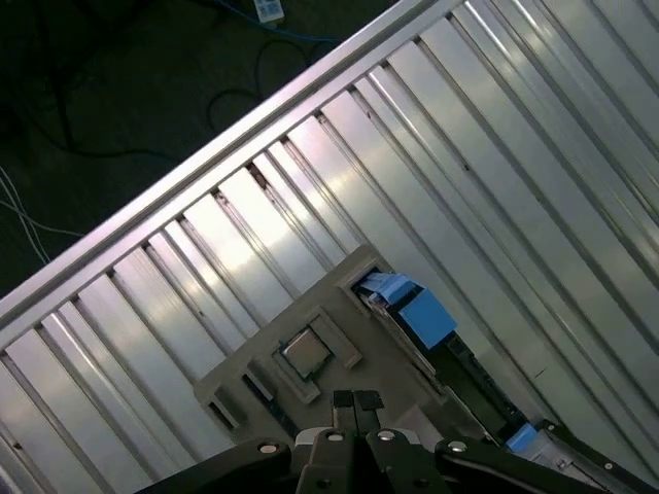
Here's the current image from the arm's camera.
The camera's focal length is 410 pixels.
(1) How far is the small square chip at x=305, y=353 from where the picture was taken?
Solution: 35.6 centimeters.
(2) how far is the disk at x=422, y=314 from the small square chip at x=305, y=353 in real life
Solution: 16.4 centimeters.
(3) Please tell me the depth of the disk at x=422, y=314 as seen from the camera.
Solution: 21.8 centimeters.
